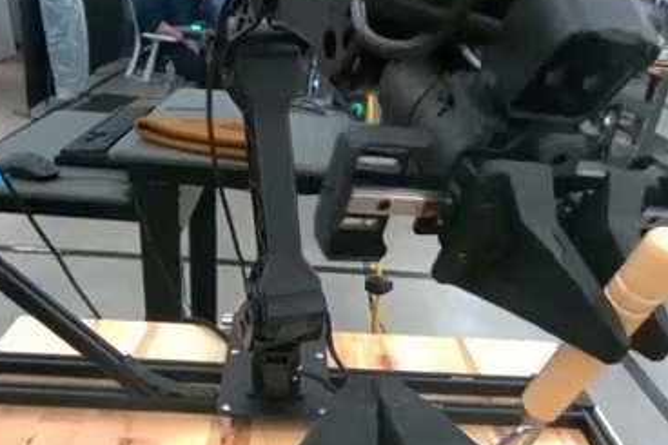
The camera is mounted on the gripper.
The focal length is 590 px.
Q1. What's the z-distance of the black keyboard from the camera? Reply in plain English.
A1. The distance from the camera to the black keyboard is 1.177 m.

